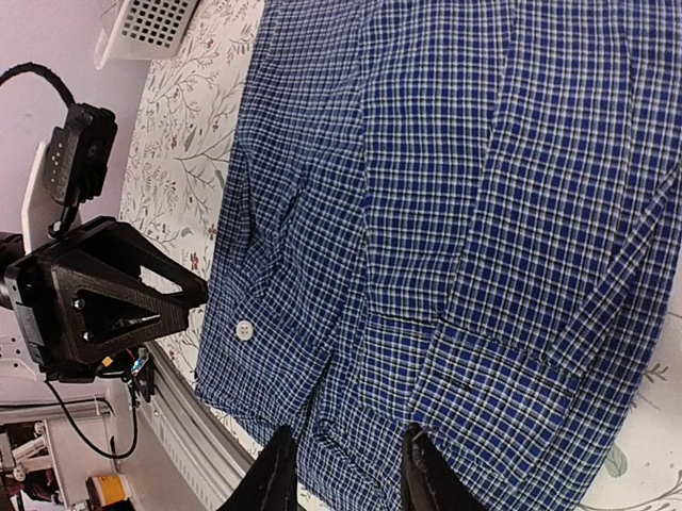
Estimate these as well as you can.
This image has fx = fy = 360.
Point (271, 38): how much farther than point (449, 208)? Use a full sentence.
In this image, point (271, 38) is behind point (449, 208) by roughly 0.087 meters.

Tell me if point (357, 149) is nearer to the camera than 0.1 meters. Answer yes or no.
no

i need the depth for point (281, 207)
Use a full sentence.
The estimated depth of point (281, 207) from the camera is 0.224 meters.

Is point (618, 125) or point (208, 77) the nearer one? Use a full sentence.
Of point (618, 125) and point (208, 77), nearest the camera position is point (618, 125).

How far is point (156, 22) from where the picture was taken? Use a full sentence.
Point (156, 22) lies at roughly 0.364 meters from the camera.

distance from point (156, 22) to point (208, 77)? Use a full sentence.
The segment joining point (156, 22) and point (208, 77) has a length of 0.149 meters.

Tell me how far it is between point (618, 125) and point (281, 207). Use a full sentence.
Point (618, 125) and point (281, 207) sit about 0.187 meters from each other.

